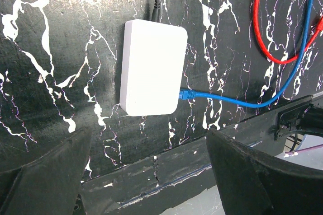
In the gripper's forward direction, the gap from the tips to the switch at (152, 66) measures nine centimetres.
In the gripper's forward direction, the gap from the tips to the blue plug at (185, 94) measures eleven centimetres.
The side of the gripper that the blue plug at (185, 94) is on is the right.
